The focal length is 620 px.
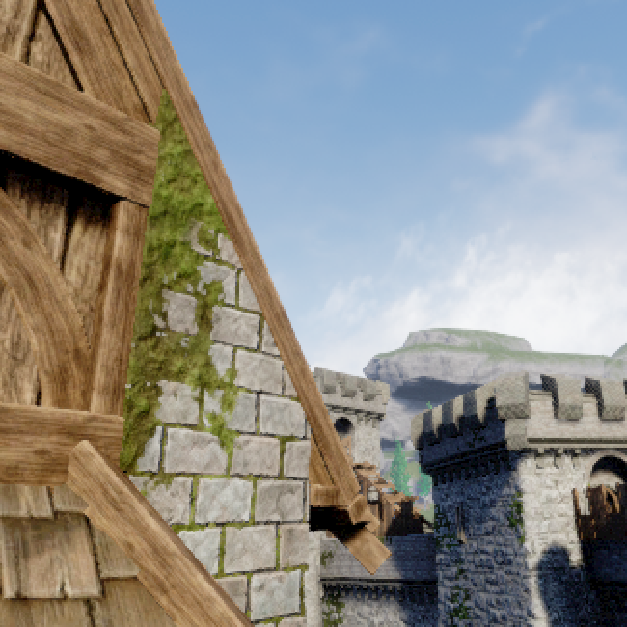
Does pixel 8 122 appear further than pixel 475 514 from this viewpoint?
No

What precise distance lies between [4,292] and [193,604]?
1245mm

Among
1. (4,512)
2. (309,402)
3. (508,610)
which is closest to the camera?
(4,512)

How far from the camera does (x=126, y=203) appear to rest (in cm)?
269

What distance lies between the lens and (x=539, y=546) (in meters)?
25.5

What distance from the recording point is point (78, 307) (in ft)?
8.35

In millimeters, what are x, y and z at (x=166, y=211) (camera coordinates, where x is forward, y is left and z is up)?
(2796, 599, 443)

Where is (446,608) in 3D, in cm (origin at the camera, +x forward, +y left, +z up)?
(3228, -718, -1551)

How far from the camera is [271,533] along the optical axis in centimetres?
278

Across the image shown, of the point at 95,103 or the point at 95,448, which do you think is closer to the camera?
the point at 95,448

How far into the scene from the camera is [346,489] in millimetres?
3128

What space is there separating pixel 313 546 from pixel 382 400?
1446cm

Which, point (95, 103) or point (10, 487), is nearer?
point (10, 487)

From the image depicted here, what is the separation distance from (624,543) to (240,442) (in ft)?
85.0

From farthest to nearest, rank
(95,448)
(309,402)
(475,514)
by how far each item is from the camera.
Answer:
(475,514) > (309,402) > (95,448)

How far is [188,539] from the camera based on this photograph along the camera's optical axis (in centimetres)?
251

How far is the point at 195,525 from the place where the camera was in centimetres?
255

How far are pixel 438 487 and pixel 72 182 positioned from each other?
3444 cm

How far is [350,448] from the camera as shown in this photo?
5390cm

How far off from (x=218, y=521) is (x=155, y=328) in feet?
2.67

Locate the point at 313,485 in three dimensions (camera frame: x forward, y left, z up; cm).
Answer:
(300, -3, -81)

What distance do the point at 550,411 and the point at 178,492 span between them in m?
27.4

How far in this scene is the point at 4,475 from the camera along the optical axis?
7.08 ft
